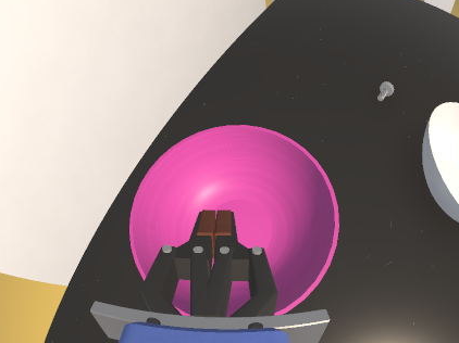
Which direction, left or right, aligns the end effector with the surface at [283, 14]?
right
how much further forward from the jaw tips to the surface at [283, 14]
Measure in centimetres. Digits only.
33.2
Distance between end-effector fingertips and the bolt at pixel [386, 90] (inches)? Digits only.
10.3
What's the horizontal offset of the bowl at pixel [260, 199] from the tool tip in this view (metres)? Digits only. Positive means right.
+0.035
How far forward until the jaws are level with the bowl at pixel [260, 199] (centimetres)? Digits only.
6.4
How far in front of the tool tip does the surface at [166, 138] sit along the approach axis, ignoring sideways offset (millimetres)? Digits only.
140
